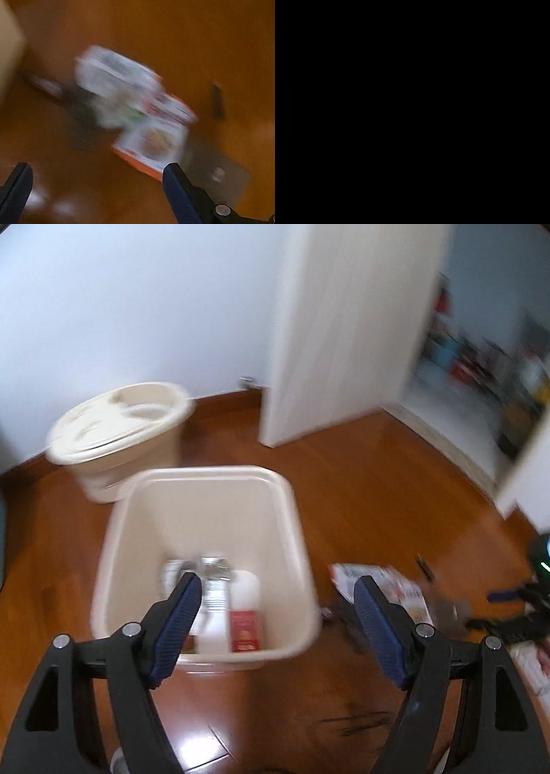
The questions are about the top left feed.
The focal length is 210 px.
How far is the floor at pixel (220, 11) from me, looking through this camera, in centimeters? Round it. Number only. Answer: 45
How much greater is the camera distance to pixel (169, 5) than to pixel (70, 77), in centimeters? Round it. Number only. Answer: 7
Let me know whether pixel (228, 184) is farther from the camera than 26 centimeters. (Y/N) Answer: Y
Which has the larger depth value, pixel (145, 4) or pixel (64, 110)? Answer: pixel (145, 4)
From the camera, how far is pixel (234, 195), in centimeters? Round it. Number only. Answer: 35
